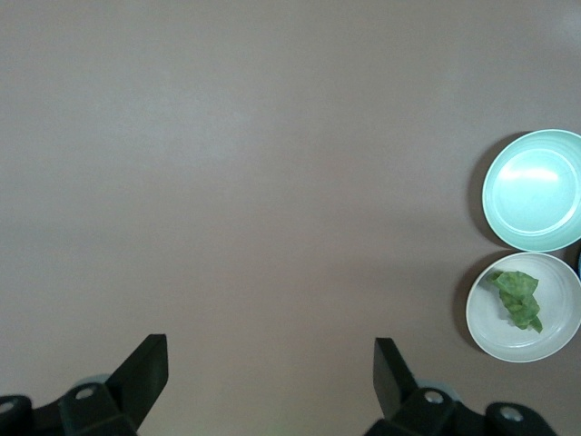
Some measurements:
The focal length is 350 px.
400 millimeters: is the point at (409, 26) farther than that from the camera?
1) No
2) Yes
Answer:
2)
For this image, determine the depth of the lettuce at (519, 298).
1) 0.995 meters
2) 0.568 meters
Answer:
2)
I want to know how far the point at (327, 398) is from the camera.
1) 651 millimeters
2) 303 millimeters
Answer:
1)
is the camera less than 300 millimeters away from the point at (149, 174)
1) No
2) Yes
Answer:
1)
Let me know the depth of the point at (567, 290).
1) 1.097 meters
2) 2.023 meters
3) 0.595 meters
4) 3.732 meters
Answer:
3)
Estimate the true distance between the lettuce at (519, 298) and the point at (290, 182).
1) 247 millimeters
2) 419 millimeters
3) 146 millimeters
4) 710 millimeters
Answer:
2)
